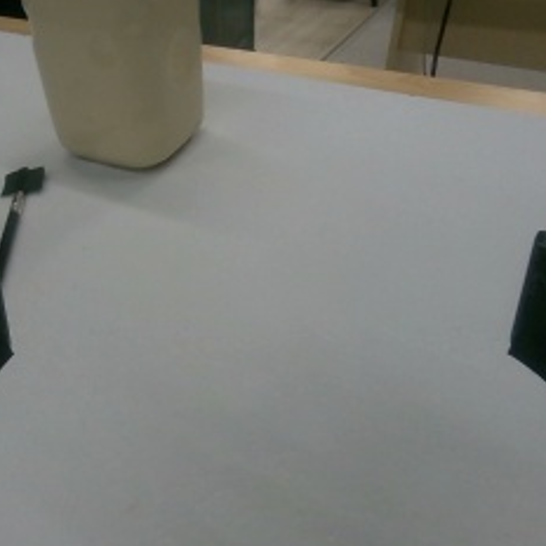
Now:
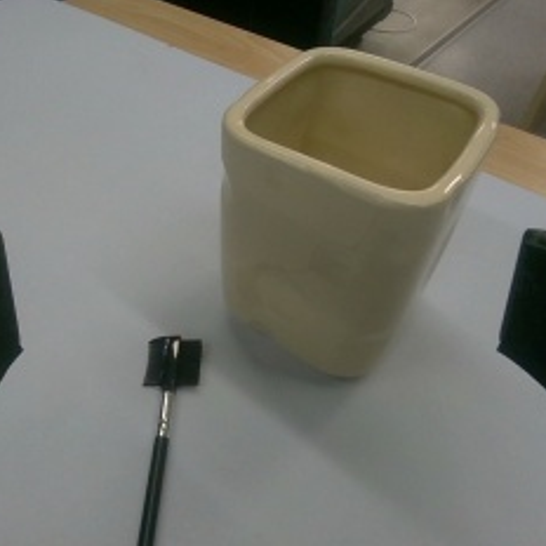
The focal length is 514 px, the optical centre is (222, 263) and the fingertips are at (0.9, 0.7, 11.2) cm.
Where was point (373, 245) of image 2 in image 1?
[116, 24]
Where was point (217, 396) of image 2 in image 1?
[58, 195]
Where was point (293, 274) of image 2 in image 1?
[84, 76]
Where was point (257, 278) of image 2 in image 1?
[69, 98]
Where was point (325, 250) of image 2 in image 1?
[94, 43]
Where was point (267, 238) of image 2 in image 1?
[62, 54]
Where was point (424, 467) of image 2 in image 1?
[206, 202]
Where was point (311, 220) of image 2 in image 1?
[79, 21]
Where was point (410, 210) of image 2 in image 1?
out of view
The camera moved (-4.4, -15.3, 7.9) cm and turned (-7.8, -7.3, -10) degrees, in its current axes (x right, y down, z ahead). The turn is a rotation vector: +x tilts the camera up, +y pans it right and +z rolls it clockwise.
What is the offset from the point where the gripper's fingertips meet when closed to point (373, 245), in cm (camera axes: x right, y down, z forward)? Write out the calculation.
Same point in image 1: (116, 24)
Lens distortion: small
Without the rotation = (116, 24) rotated by (7.8, 7.3, 10) degrees = (229, -74)
Disparity in y = -74 - 245 = -319 px
Pixels from centre = -74 - 263 = -337 px
Depth = (focal length · move down - pixels from centre · move ahead) / disparity = (514 · (-15.3) - (-337) · 7.9) / (-319) = (-7864.2 - (-2662.3)) / (-319) = -5201.9 / (-319) = 16.3 cm
Right of the camera = (x - centre x) · depth / focal length = (373 - 222) · 16.3 / 514 = 4.8 cm
Down from the camera = (y - centre y) · depth / focal length = (245 - 263) · 16.3 / 514 = -0.6 cm
Offset = (right, down, depth) - fingertips = (4.8, -0.6, 16.3) - (0.9, 0.7, 11.2) = (3.9, -1.3, 5.1) cm
Is that point where the fingertips would close? no
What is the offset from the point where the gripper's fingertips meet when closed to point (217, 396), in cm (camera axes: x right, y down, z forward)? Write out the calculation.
Same point in image 1: (58, 195)
Lens distortion: small
Without the rotation = (58, 195) rotated by (7.8, 7.3, 10) degrees = (144, 103)
Disparity in y = 103 - 396 = -293 px
Pixels from centre = 103 - 263 = -160 px
Depth = (focal length · move down - pixels from centre · move ahead) / disparity = (514 · (-15.3) - (-160) · 7.9) / (-293) = (-7864.2 - (-1264)) / (-293) = -6600.2 / (-293) = 22.5 cm
Right of the camera = (x - centre x) · depth / focal length = (217 - 222) · 22.5 / 514 = -0.2 cm
Down from the camera = (y - centre y) · depth / focal length = (396 - 263) · 22.5 / 514 = 5.8 cm
Offset = (right, down, depth) - fingertips = (-0.2, 5.8, 22.5) - (0.9, 0.7, 11.2) = (-1.1, 5.1, 11.3) cm
Is that point where the fingertips would close? no
